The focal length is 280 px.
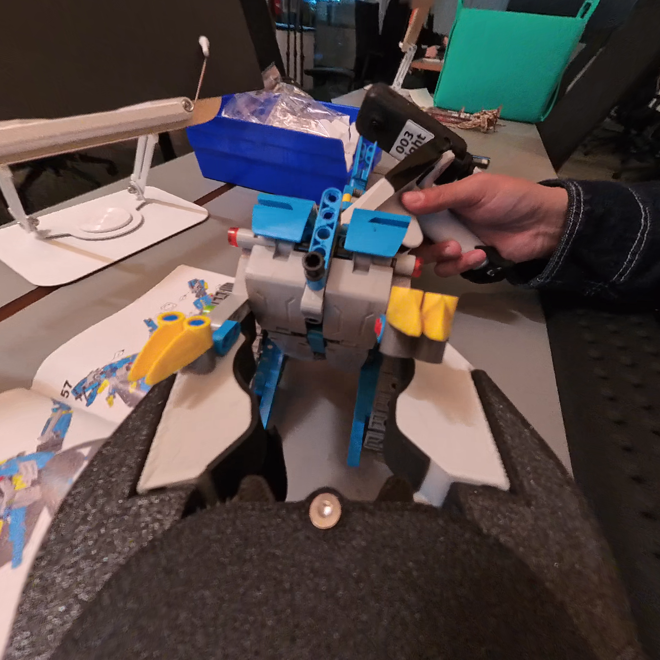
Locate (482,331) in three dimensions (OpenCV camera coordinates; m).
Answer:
(0.161, 0.002, 0.296)

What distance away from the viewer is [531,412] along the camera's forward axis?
0.236 meters

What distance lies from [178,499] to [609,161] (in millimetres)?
4843

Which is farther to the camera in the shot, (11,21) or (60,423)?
(11,21)

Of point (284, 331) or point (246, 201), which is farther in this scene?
point (246, 201)

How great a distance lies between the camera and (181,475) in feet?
0.200

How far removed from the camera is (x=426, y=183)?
0.805 ft

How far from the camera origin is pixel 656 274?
0.257 metres

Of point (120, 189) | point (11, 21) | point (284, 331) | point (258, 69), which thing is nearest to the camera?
point (284, 331)

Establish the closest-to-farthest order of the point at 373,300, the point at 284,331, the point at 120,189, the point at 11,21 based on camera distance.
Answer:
the point at 373,300
the point at 284,331
the point at 11,21
the point at 120,189

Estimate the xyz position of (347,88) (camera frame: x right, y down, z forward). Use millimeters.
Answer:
(154, -2128, 2453)

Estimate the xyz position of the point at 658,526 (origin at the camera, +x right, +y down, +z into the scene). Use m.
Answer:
(0.196, 0.117, 0.168)

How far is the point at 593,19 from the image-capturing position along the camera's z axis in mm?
3960

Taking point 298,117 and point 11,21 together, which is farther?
point 298,117

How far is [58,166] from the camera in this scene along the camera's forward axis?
1757mm

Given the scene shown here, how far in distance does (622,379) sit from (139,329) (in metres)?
0.425

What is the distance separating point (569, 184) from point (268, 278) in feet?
0.956

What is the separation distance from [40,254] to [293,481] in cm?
39.2

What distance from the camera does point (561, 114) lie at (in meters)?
0.872

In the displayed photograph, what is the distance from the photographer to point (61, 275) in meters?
0.303

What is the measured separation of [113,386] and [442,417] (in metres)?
0.237

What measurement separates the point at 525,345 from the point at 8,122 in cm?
47.9

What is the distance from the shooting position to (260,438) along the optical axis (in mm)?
72
